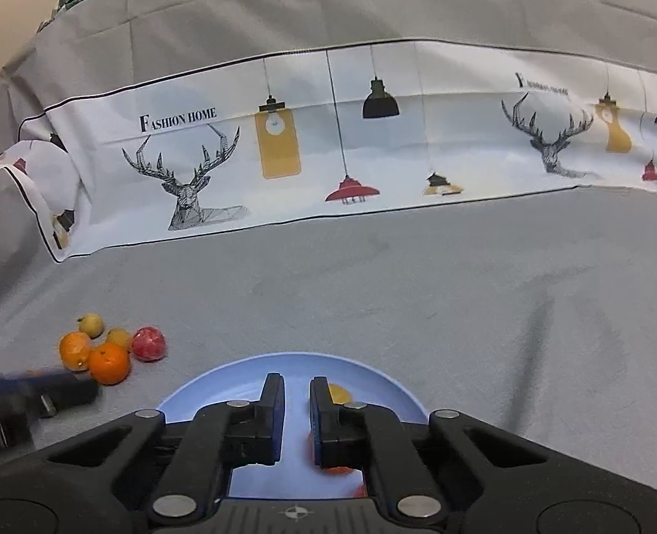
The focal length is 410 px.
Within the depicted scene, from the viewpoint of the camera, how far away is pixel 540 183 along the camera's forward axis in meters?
0.603

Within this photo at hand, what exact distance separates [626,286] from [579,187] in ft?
0.912

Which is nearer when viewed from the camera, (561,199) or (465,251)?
(465,251)

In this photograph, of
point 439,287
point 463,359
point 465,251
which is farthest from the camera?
point 465,251

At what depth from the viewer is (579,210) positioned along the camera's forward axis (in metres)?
0.524

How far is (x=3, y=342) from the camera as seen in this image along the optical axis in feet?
1.203

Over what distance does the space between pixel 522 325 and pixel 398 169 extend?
0.362 meters

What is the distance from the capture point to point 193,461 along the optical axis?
6.9cm

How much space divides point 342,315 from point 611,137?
0.630 m

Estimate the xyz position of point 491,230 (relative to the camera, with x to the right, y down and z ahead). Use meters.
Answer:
(0.204, -0.047, 0.493)

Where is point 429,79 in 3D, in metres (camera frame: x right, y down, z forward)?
(0.162, -0.293, 0.594)

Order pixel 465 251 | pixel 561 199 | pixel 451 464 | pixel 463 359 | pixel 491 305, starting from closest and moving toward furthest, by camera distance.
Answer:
pixel 451 464
pixel 463 359
pixel 491 305
pixel 465 251
pixel 561 199

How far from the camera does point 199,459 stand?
70mm

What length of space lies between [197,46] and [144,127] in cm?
15.9

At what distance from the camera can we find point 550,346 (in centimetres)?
31.7

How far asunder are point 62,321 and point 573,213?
673 mm

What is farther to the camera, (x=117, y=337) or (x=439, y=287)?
(x=439, y=287)

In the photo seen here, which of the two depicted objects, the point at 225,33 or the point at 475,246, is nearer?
the point at 475,246

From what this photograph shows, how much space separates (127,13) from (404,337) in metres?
0.669

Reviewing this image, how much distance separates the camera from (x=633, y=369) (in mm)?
276

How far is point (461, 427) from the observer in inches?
3.36

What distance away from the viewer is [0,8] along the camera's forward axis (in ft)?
2.046

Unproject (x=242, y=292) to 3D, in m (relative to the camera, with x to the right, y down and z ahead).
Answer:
(-0.090, 0.027, 0.432)
